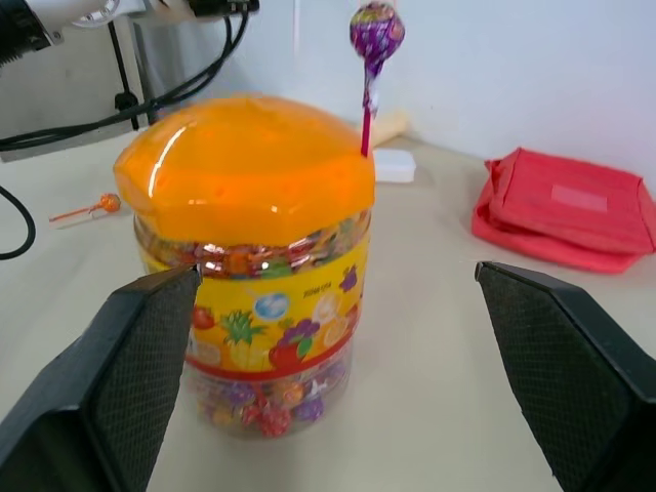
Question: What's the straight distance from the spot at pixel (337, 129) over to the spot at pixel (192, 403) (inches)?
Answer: The segment joining the spot at pixel (337, 129) and the spot at pixel (192, 403) has a length of 9.0 in.

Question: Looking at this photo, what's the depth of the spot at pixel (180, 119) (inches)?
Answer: Along the camera's viewing axis, the spot at pixel (180, 119) is 8.1 in out.

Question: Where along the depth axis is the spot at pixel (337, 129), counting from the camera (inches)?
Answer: Along the camera's viewing axis, the spot at pixel (337, 129) is 8.6 in out.

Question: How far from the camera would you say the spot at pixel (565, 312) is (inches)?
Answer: From the lens, the spot at pixel (565, 312) is about 2.7 in away.

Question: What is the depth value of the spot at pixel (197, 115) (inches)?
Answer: Measured from the camera, the spot at pixel (197, 115) is 8.1 in away.

